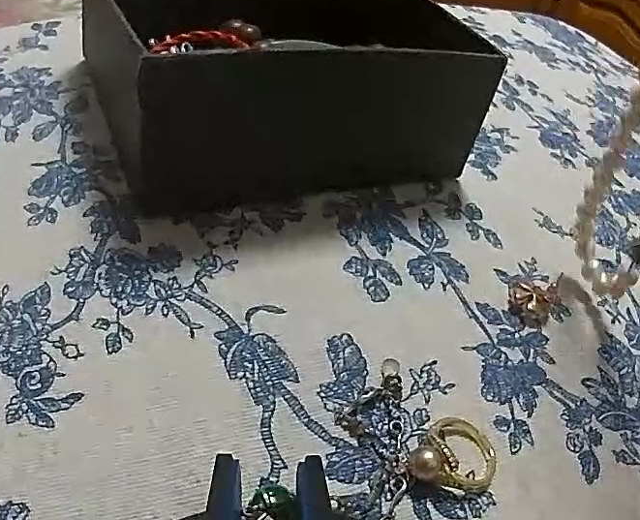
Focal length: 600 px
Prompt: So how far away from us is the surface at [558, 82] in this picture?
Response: 13.8 inches

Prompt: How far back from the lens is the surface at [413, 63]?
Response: 7.1 inches

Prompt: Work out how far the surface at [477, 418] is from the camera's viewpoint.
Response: 6.0 inches

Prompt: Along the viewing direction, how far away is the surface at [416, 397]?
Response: 6.0 inches

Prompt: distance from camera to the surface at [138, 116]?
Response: 6.0 inches

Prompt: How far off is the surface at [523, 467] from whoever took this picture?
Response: 5.7 inches

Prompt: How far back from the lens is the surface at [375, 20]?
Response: 10.1 inches

